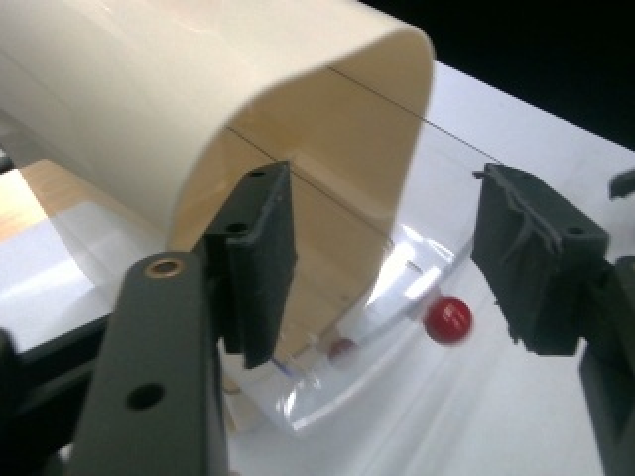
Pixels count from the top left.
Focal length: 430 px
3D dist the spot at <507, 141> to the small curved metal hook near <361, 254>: No small curved metal hook in view.
viewer distance to the cream shell near <334, 119>: 22.7 centimetres.
3D dist the spot at <459, 306> to the spot at <50, 94>: 14.6 centimetres.
